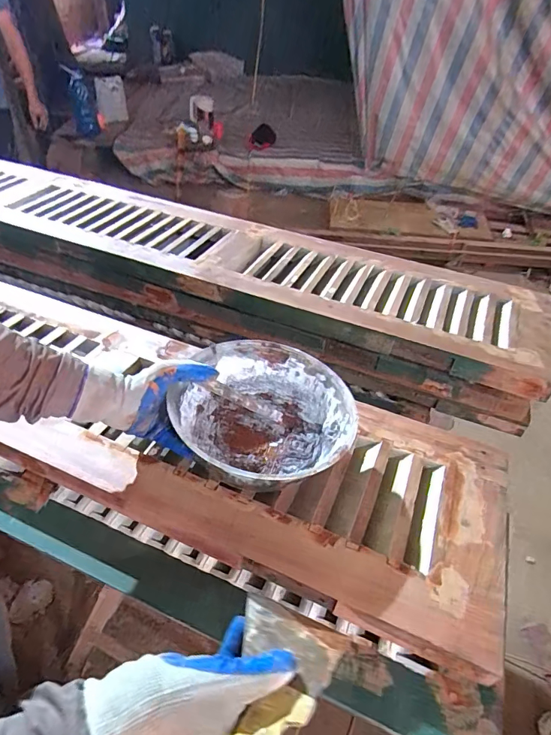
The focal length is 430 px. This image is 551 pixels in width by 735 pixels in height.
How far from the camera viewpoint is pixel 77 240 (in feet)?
2.96

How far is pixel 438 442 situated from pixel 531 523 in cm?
117.0

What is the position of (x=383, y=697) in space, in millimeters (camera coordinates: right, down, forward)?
(101, 309, 384)

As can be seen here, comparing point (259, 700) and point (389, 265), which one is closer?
point (259, 700)

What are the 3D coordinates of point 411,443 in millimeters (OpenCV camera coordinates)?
(177, 100, 570)

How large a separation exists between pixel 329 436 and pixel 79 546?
0.32 meters

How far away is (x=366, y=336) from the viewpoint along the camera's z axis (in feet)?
2.46

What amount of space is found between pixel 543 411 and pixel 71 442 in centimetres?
207.2

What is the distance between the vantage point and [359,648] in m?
0.41

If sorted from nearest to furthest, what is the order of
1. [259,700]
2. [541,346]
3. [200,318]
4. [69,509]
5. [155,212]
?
1. [259,700]
2. [69,509]
3. [541,346]
4. [200,318]
5. [155,212]

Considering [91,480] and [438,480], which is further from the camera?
[438,480]

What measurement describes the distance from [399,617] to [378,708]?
0.273 ft

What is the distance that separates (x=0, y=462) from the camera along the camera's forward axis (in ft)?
1.76

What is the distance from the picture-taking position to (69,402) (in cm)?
43.8

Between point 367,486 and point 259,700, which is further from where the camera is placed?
point 367,486

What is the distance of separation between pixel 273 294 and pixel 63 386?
444 mm

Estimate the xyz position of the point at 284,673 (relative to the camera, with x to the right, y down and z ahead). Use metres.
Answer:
(0.007, 0.230, 0.307)

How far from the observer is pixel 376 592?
411mm

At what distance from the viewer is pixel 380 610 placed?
39.8 centimetres

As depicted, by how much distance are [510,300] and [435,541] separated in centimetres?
57.3

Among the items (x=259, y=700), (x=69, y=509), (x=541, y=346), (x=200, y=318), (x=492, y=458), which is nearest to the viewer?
(x=259, y=700)

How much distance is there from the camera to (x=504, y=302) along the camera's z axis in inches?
33.94

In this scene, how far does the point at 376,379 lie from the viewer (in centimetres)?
80.7
